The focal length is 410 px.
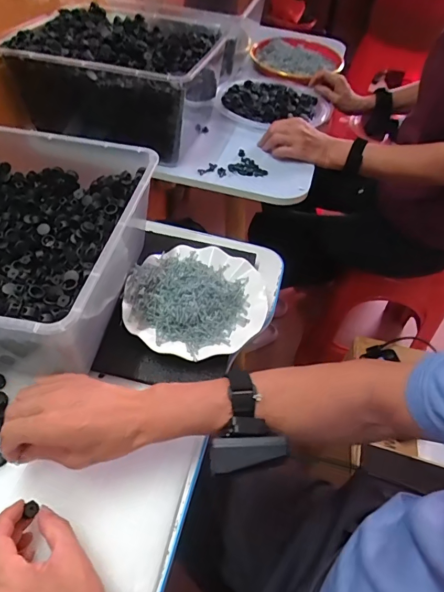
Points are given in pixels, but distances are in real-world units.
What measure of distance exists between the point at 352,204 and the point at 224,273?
0.52 metres

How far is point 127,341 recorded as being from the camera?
1.669 ft

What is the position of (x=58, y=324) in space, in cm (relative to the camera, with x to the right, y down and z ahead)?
(-14.0, 2.5, 35.5)

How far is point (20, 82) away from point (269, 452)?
0.64 m

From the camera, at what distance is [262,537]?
0.52 meters

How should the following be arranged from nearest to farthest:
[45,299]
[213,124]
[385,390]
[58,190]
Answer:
[385,390]
[45,299]
[58,190]
[213,124]

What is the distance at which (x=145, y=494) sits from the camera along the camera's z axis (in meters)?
0.42

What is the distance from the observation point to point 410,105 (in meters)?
0.94

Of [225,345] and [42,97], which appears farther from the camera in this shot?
[42,97]

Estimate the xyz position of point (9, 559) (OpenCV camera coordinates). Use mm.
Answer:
(-160, 199, 310)

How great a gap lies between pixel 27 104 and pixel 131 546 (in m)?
0.64

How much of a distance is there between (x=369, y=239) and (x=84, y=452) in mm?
706

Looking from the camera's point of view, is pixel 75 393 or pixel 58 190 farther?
pixel 58 190

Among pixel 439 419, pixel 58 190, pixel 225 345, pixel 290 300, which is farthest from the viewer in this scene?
pixel 290 300

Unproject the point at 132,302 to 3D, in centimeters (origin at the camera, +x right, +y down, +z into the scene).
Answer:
(-11.4, 0.8, 52.7)

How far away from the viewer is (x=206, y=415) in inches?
15.44

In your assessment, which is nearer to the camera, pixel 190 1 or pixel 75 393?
pixel 75 393

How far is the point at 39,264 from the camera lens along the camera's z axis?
1.762 feet

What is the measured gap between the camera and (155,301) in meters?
0.52

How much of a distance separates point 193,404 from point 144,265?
0.24 metres

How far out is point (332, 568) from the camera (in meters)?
0.39

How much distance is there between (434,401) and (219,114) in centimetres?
70.7

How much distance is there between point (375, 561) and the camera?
349 mm
